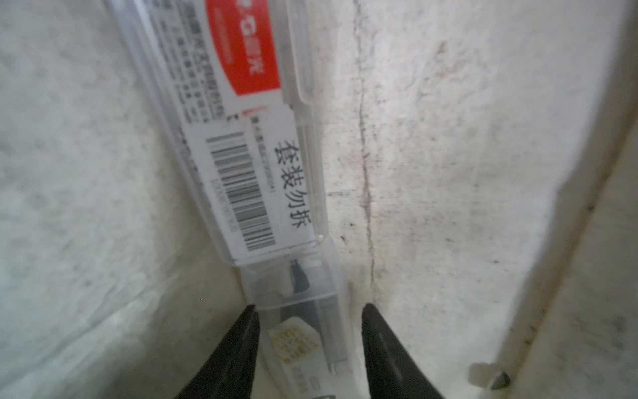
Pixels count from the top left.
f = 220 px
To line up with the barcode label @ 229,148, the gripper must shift left.
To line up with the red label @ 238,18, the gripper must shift left.
